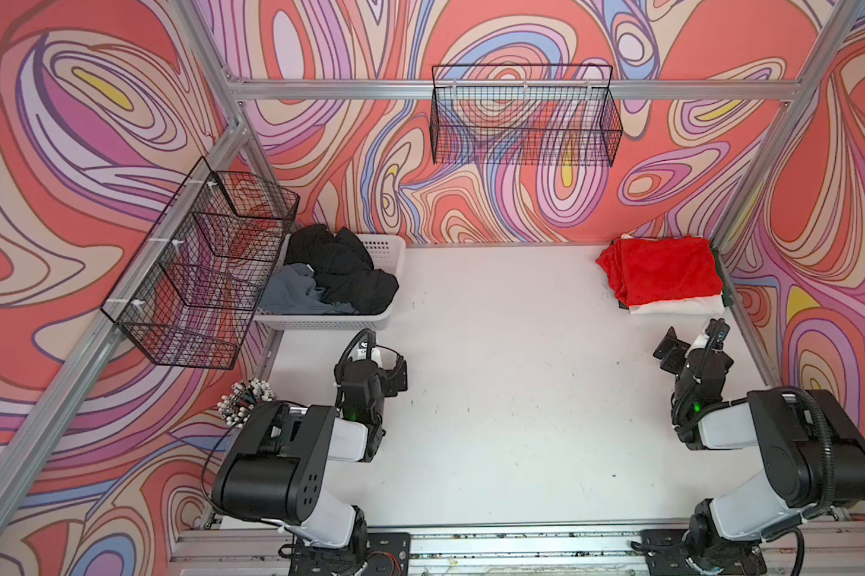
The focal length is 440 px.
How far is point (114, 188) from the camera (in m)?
0.658
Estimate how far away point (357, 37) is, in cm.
87.4
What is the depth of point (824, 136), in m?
0.874
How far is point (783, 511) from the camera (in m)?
0.507
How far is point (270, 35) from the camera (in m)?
0.865
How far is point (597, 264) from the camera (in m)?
1.162
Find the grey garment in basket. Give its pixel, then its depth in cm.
(292, 289), 101.4 cm
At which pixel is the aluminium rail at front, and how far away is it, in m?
(202, 560), 0.755 m
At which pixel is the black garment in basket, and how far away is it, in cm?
(342, 266), 106.8 cm
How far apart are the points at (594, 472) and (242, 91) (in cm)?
106.0
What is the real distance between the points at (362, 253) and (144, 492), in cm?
64.3
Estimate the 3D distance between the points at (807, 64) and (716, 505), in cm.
88.9
